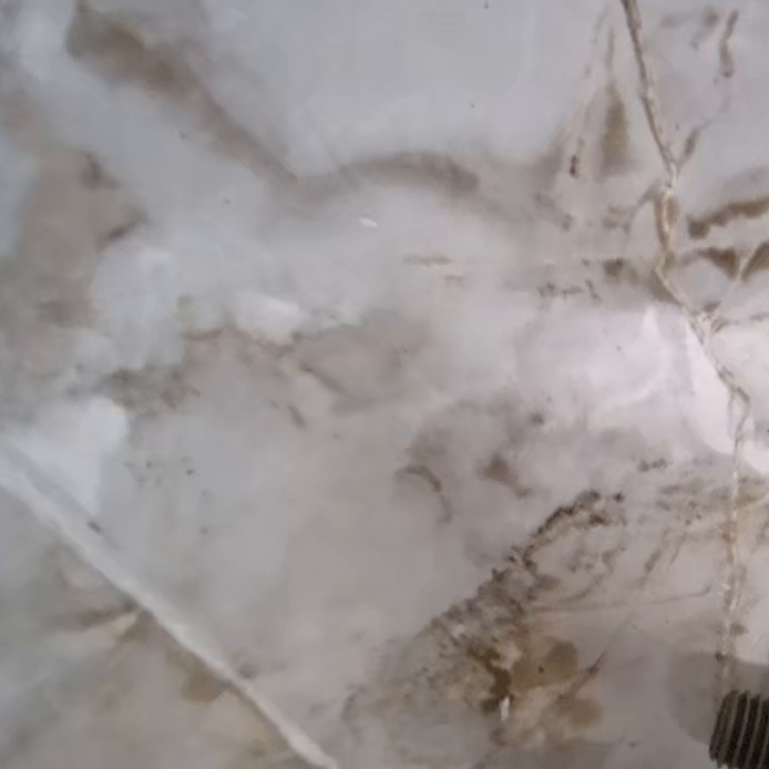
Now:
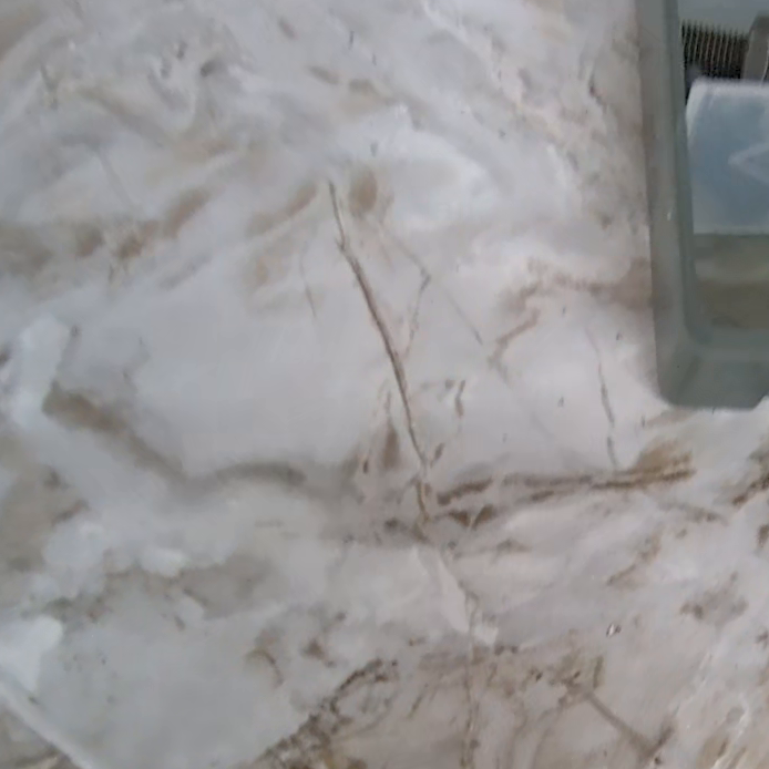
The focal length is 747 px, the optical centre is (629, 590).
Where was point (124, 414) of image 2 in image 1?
[193, 62]
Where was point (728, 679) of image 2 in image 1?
out of view
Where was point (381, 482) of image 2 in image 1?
[599, 194]
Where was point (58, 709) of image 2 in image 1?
[131, 542]
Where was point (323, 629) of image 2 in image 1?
[510, 438]
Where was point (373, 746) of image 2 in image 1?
[588, 623]
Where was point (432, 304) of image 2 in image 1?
out of view
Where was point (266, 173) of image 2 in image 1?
out of view
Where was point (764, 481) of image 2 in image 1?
out of view
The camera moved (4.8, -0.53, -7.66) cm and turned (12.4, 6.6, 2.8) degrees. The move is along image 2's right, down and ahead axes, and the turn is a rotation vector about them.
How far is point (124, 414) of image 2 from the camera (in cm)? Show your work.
Same point in image 1: (193, 62)
Lens distortion: small, but non-square pixels can throw off triangulation
Estimated depth: about 20.7 cm
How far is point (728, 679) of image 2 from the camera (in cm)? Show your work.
Same point in image 1: out of view, so can't triangulate
Estimated depth: about 22.4 cm
